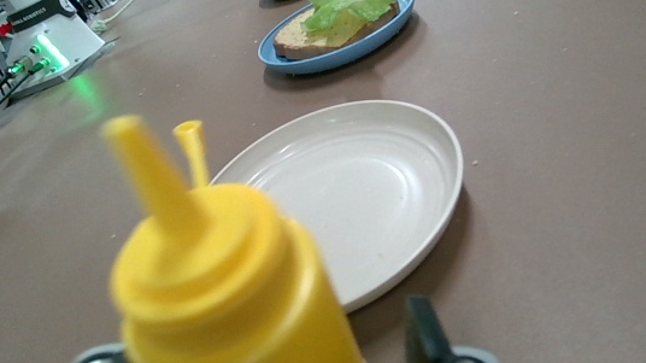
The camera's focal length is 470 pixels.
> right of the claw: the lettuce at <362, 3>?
yes
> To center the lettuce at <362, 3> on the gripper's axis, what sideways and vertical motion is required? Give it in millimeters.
right 49, up 175
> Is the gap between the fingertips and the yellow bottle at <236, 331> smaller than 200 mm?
yes
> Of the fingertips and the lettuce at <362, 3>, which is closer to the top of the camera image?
the lettuce at <362, 3>
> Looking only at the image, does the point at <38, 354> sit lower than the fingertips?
yes
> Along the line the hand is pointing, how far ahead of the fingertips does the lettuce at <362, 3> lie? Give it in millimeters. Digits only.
388
